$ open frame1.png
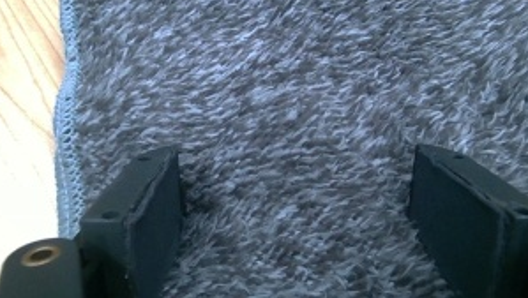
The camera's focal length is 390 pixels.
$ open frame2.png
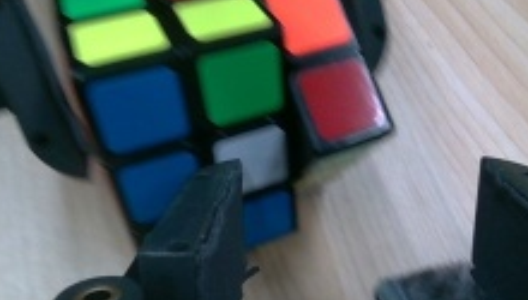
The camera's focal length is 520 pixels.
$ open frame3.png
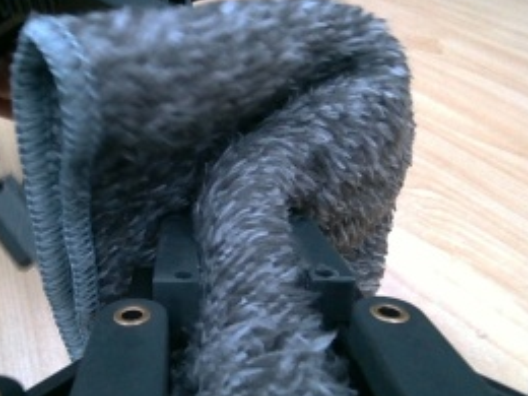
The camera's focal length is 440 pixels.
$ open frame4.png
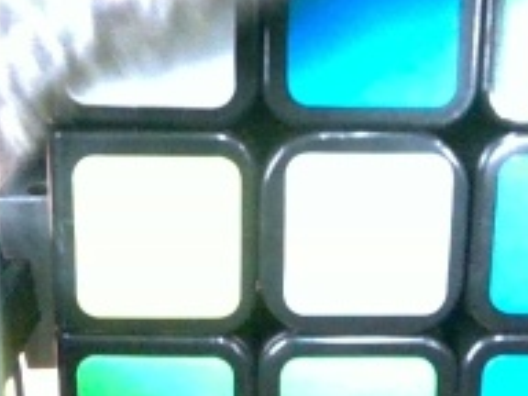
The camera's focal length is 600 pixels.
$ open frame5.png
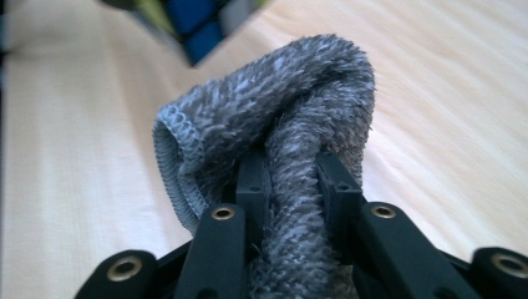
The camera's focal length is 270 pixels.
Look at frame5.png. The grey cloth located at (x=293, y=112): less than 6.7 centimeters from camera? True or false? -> false
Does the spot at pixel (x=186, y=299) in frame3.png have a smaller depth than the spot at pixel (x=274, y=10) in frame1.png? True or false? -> true
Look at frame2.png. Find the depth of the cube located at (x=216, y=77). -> 10.1 centimeters
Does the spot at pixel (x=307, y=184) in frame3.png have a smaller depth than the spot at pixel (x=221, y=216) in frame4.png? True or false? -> false
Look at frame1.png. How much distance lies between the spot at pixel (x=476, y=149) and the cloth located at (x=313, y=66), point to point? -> 4.9 centimeters
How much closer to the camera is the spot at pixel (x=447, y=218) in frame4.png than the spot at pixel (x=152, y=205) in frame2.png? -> 2.3 centimeters
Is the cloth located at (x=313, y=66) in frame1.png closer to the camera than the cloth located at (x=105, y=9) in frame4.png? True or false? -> false
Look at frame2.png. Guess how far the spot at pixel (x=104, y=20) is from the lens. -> 10.3 centimeters
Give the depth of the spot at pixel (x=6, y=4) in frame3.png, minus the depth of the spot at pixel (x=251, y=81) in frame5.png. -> 3.7 centimeters
